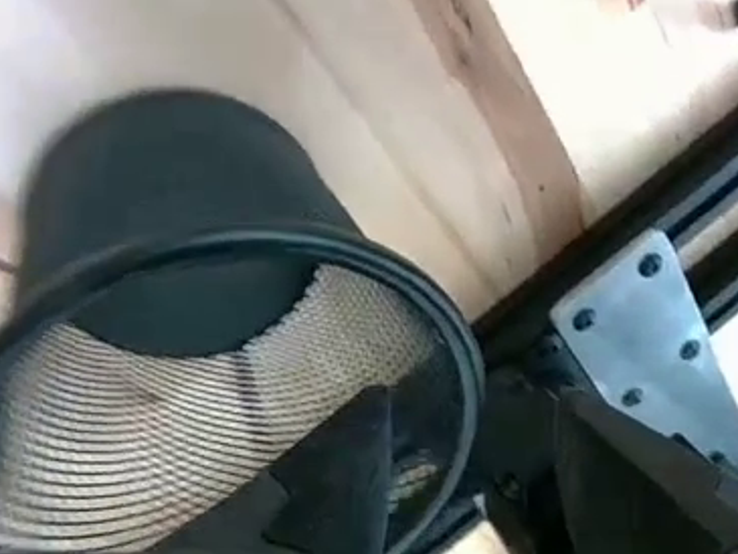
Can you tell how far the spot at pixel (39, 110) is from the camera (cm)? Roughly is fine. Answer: 17
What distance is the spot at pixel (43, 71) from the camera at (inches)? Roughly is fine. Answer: 7
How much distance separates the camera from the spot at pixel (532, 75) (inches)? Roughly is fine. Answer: 8
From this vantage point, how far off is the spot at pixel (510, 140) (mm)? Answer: 215
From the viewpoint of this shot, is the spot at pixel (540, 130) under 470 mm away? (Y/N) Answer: Y
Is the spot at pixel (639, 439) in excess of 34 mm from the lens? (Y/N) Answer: Y
